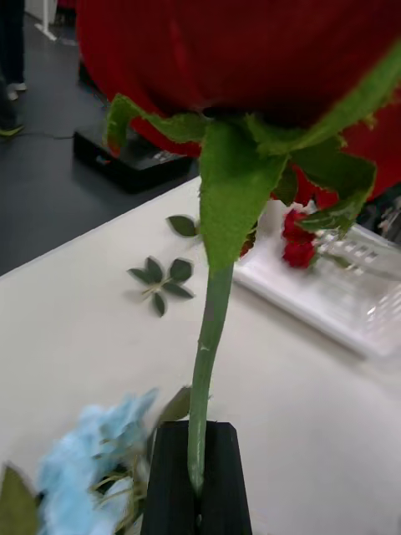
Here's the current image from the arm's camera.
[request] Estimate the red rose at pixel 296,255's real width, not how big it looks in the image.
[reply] Around 6.5cm
